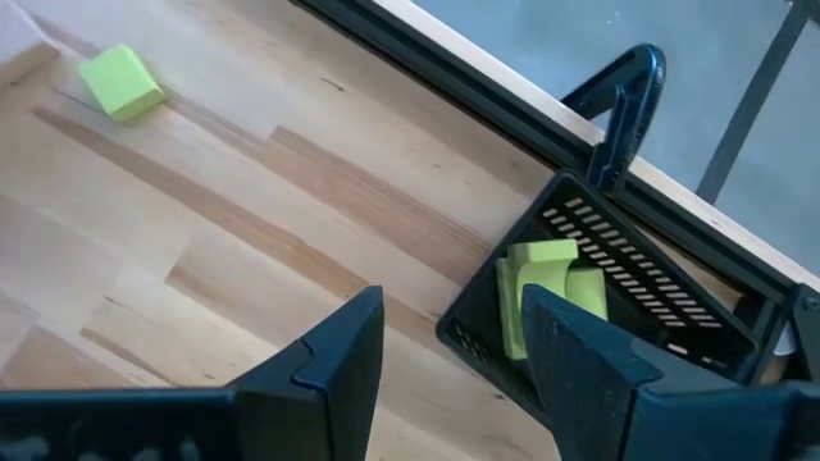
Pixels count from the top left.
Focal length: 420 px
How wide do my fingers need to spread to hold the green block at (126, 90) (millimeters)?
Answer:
30mm.
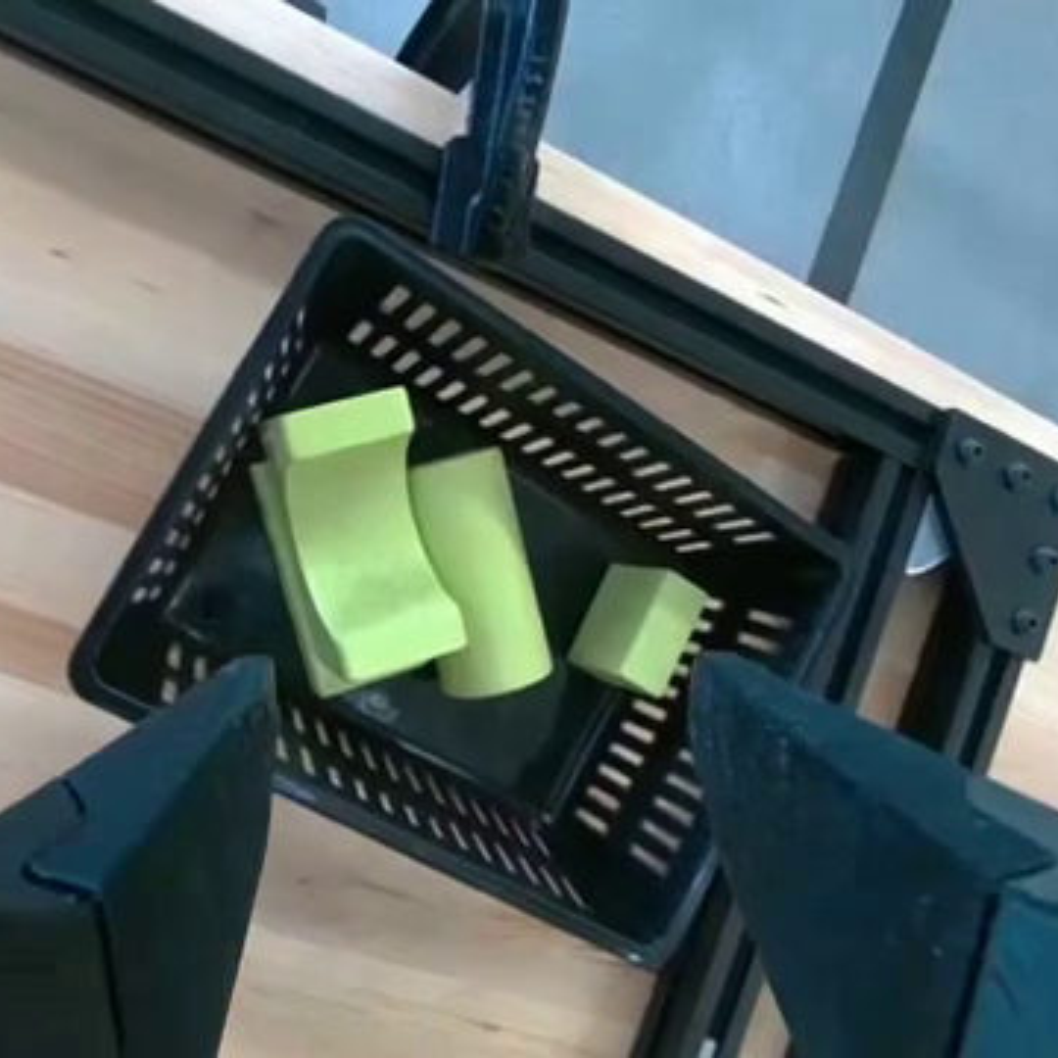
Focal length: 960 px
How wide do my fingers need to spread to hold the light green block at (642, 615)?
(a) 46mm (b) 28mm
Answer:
b
